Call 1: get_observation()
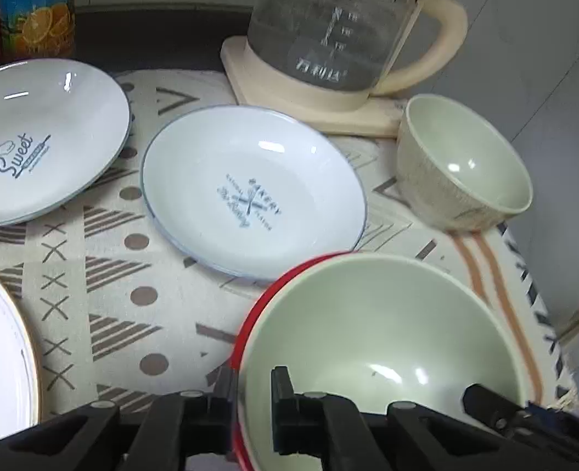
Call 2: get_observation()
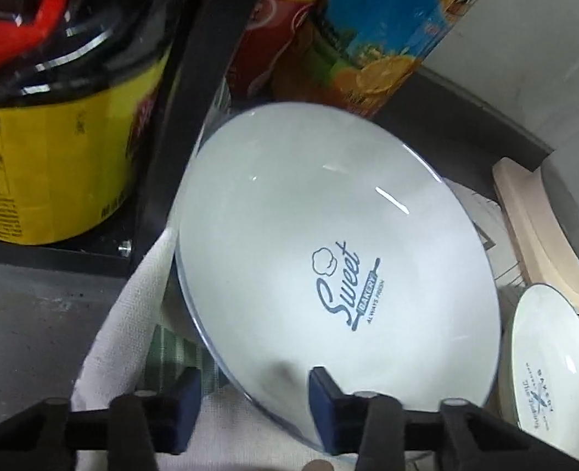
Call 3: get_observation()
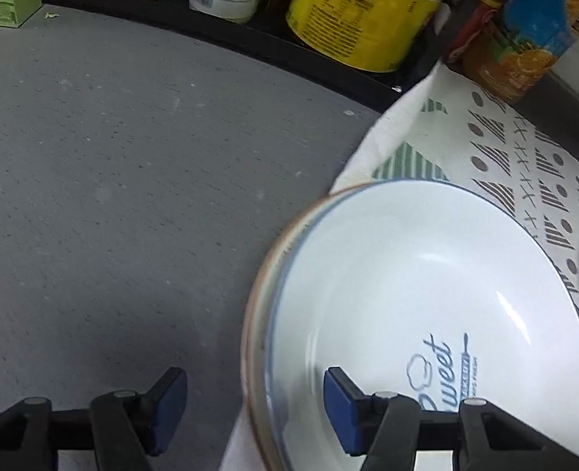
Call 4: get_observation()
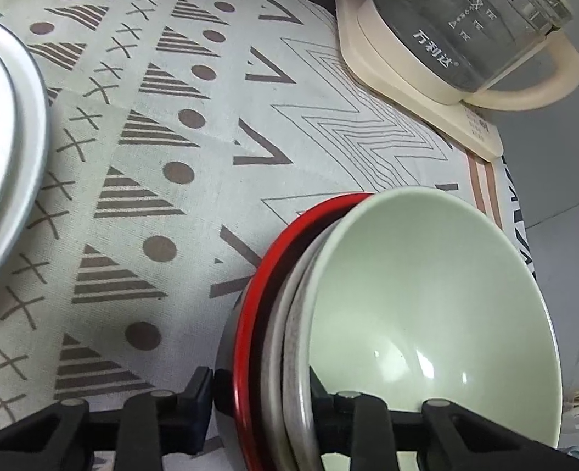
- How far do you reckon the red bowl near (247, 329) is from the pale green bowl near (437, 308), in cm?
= 12.0
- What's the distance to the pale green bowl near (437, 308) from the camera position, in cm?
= 20.3
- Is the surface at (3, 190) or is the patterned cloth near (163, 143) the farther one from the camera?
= patterned cloth near (163, 143)
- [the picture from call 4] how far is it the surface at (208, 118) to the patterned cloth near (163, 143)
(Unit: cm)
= 4.0
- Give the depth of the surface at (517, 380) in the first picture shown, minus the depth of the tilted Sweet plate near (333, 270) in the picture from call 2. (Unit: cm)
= -5.0
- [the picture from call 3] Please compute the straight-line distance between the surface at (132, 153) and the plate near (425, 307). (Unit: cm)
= 18.5
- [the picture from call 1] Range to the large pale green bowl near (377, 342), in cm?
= 22.6
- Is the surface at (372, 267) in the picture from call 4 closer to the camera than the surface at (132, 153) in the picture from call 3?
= yes
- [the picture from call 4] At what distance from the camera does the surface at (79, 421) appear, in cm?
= 7.6
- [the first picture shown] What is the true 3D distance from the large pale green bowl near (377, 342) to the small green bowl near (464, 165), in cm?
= 27.8
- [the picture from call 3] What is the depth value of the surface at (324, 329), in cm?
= 18.0
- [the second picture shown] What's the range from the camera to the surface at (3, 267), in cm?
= 15.3
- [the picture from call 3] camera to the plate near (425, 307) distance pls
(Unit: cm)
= 21.0
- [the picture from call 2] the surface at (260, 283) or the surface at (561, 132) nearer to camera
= surface at (260, 283)
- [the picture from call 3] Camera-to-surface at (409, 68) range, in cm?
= 28.5
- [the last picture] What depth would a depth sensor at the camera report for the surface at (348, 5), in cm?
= 37.3
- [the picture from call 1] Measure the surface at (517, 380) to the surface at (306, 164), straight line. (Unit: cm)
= 24.4
